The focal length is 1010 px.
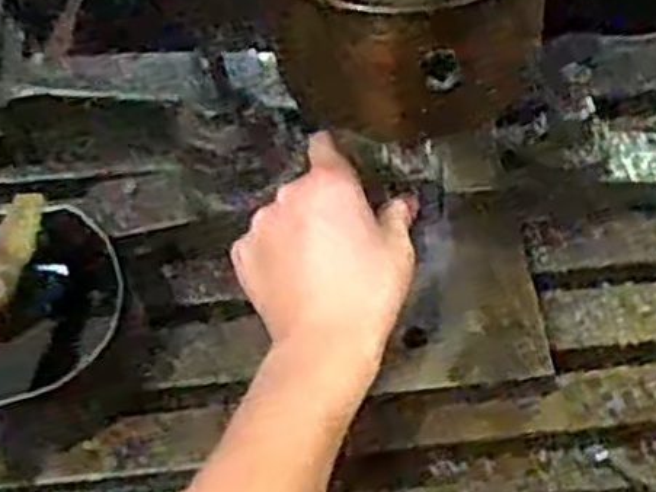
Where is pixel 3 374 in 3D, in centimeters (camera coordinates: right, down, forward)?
(-14.8, 5.8, 49.5)

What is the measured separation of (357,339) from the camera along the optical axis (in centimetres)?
43.8

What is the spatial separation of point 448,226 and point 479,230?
16 millimetres

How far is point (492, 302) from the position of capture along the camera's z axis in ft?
1.69

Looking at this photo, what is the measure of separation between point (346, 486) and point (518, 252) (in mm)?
147

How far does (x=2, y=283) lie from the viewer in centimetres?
50.3

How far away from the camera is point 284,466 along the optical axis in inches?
14.91

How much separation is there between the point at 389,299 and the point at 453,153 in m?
0.11

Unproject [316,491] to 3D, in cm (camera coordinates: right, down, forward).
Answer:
(-0.3, 9.1, 39.6)

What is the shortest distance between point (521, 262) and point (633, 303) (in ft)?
0.21

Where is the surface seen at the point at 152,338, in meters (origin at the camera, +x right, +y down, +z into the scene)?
(-0.088, 0.046, 0.533)

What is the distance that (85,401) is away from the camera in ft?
1.68

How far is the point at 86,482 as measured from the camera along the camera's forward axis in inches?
19.85

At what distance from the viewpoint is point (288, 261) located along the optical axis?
47.1 cm

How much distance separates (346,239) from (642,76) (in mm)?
272

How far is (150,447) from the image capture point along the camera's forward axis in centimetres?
50.5

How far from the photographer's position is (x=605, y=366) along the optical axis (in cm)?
51.1

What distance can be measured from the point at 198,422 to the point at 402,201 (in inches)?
5.82
